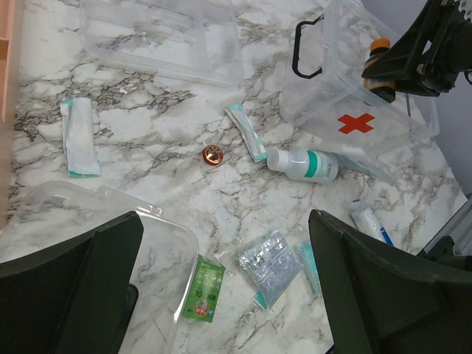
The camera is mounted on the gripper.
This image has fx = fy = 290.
Query: The small orange disc at pixel 212,154 is how far from the camera? Round it.
Result: 36 centimeters
Query: Work out how far the green box at pixel 202,299 is from the red cross at pixel 352,123. Round it.
Result: 33 centimeters
Query: Estimate the green box's real width, not how big it looks in the image. Round it.
Result: 3 centimeters
Query: Before I go further, how long is the green box? Round it.
Result: 6 centimeters
Query: Quick one: the red cross or the green box, which is farther out from the camera?
Result: The red cross
